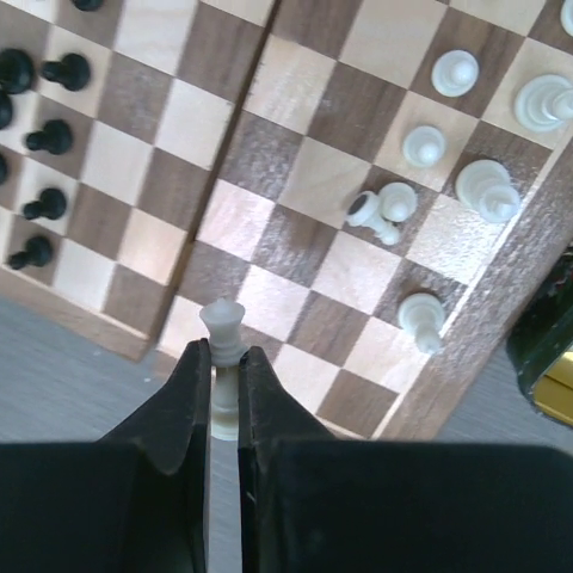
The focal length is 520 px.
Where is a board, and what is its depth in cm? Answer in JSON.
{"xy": [340, 94], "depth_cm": 20.4}
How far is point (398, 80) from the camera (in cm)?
19.7
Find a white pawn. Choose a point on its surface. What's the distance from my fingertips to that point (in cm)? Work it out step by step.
Where the fingertips would meet: at (224, 355), depth ≈ 14.9 cm
White pawn: at (421, 313), depth ≈ 21.9 cm
Forward = object depth - fingertip depth = 21.9 - 14.9 = 7.0 cm
Right of the fingertips ≈ 8.2 cm
Down from the fingertips ≈ -0.9 cm
Total distance = √(forward² + right² + down²) = √(7.0² + 8.2² + (-0.9)²) = 10.8 cm
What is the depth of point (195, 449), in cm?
7.5
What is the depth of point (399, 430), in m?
0.253
